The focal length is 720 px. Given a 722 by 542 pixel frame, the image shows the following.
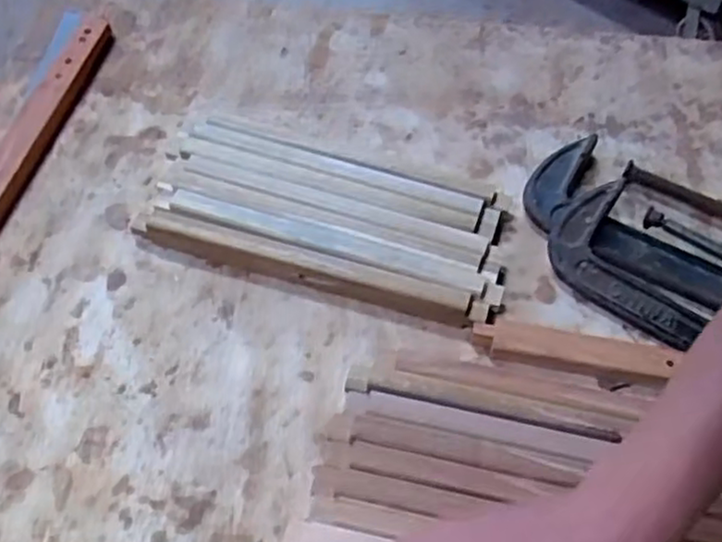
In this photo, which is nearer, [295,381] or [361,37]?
[295,381]

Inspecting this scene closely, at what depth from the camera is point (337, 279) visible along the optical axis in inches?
23.75

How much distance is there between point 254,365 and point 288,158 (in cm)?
20.2

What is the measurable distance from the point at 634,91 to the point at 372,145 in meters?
0.299

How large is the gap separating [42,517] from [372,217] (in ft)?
1.110

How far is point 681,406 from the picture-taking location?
366 millimetres

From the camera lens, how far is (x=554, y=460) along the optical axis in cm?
50.2

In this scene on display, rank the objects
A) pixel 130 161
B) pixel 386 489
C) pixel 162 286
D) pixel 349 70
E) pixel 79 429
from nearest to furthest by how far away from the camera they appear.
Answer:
pixel 386 489
pixel 79 429
pixel 162 286
pixel 130 161
pixel 349 70

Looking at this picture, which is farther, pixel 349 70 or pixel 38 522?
pixel 349 70

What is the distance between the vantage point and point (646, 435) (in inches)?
14.63

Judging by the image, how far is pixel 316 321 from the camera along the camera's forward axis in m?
0.602

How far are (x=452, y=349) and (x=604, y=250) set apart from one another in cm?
17.1

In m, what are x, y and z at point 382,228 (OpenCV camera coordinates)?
(0.019, -0.036, 0.624)

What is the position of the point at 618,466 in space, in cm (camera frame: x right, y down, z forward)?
(13.6, 10.3, 37.0)

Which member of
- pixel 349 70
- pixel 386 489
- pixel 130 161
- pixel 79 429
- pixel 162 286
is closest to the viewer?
pixel 386 489

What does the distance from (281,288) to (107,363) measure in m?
0.149

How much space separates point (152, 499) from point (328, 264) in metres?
0.223

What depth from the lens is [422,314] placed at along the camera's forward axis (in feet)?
1.971

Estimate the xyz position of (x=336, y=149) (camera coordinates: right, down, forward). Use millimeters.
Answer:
(-23, -116, 688)

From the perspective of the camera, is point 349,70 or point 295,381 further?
point 349,70

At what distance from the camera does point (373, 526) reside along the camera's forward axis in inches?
18.97

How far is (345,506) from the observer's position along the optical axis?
1.608 feet

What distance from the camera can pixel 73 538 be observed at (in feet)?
1.678
